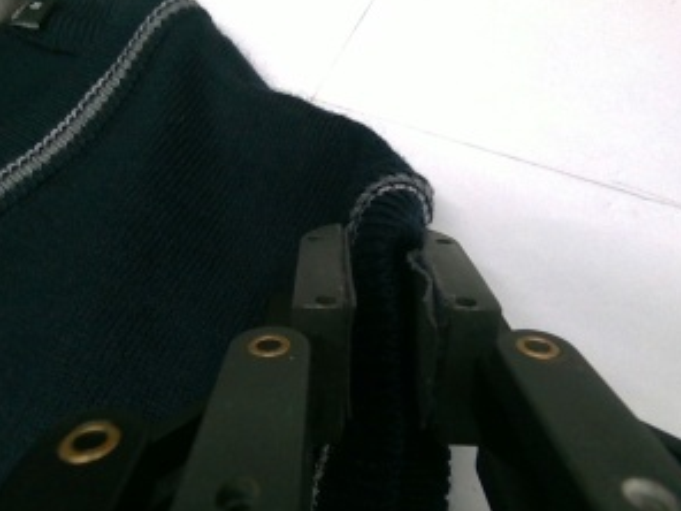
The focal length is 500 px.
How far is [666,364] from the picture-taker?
0.105 metres

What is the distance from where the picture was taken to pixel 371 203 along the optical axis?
98 millimetres

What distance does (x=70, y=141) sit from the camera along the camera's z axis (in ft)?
0.430

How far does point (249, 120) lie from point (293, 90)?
2.1cm

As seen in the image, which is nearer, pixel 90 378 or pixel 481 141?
pixel 90 378

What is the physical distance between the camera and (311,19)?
160 millimetres

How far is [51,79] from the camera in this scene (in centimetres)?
15.1

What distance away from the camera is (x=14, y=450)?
3.43 inches

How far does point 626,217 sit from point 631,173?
0.55 inches

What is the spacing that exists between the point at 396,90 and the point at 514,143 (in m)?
0.036

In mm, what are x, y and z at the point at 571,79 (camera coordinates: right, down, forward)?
(67, -51, 145)

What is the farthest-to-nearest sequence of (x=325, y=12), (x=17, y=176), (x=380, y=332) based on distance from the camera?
(x=325, y=12), (x=17, y=176), (x=380, y=332)

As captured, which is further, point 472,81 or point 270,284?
point 472,81

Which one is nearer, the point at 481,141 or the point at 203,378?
the point at 203,378

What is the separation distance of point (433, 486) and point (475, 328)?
0.094 feet

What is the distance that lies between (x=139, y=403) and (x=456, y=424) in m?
0.056

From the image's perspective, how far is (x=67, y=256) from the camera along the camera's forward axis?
0.106 metres

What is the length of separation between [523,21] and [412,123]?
56mm

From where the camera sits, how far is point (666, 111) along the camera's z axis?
0.138 m

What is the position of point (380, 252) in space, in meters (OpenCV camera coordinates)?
(0.008, -0.001, 0.095)

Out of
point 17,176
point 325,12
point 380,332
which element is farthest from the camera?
point 325,12

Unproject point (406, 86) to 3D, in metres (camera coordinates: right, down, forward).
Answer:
(0.019, -0.049, 0.145)

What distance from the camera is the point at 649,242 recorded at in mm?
119
